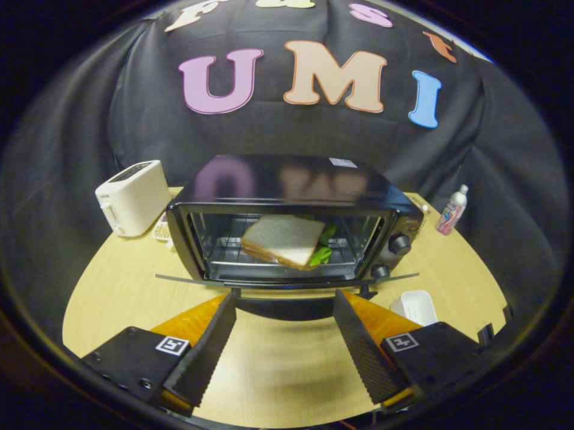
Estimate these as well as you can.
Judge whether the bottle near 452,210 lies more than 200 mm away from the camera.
yes

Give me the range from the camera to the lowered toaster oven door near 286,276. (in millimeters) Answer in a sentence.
That's 306 mm.

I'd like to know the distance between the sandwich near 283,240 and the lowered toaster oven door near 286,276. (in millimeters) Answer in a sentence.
The distance is about 76 mm.

